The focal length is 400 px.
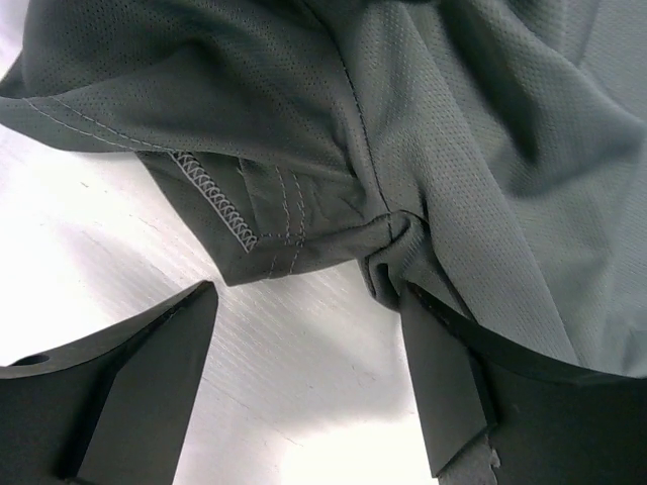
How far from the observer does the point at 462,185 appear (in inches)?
4.58

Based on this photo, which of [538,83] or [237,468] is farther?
[237,468]

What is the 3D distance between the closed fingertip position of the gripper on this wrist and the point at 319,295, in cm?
1.1

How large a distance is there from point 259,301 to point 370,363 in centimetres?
5.3

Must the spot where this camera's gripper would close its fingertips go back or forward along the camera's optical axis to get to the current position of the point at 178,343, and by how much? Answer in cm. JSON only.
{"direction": "back", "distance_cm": 3.6}

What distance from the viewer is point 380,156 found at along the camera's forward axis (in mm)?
122

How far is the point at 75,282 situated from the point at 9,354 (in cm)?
4.7

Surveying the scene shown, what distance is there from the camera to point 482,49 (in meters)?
0.116

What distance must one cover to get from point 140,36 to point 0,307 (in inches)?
4.96

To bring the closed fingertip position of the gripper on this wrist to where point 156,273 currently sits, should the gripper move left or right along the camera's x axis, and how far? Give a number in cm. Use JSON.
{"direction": "left", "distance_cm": 6.1}

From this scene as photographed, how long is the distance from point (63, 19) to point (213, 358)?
129 millimetres

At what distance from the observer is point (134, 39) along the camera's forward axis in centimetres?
12.2

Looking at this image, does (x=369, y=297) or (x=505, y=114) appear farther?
(x=369, y=297)

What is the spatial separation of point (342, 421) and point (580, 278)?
11.1cm

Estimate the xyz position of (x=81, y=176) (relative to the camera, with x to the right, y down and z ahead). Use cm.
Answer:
(-9.2, -2.8, 14.9)

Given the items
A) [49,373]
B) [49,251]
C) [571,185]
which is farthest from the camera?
[49,251]

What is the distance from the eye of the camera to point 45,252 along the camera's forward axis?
15.7 centimetres

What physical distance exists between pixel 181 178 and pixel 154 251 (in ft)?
0.116

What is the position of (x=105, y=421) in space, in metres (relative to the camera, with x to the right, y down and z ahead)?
(-0.043, 0.034, 0.076)

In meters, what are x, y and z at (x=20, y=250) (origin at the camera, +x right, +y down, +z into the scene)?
(-0.121, 0.001, 0.157)

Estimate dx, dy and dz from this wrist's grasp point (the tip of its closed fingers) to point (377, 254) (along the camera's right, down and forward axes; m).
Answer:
(0.025, -0.015, -0.009)

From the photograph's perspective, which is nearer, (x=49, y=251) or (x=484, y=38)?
(x=484, y=38)

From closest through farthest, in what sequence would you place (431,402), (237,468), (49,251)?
(431,402) → (49,251) → (237,468)

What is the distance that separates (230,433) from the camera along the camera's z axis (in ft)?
0.575

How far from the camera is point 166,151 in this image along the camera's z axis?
0.129 m

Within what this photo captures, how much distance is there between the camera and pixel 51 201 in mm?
152

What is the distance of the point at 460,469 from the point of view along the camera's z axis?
88mm
